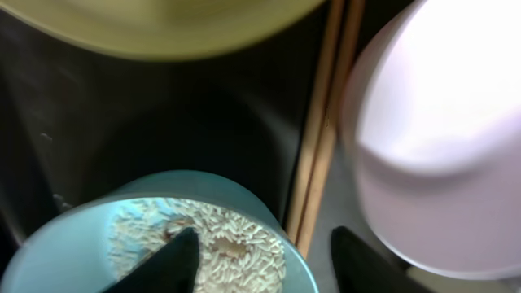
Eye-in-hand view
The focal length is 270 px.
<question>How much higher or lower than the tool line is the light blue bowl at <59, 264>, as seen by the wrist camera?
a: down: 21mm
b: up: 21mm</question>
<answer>a</answer>
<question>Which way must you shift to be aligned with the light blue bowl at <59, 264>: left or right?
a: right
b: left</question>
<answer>b</answer>
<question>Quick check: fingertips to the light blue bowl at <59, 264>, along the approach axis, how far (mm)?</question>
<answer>6mm</answer>
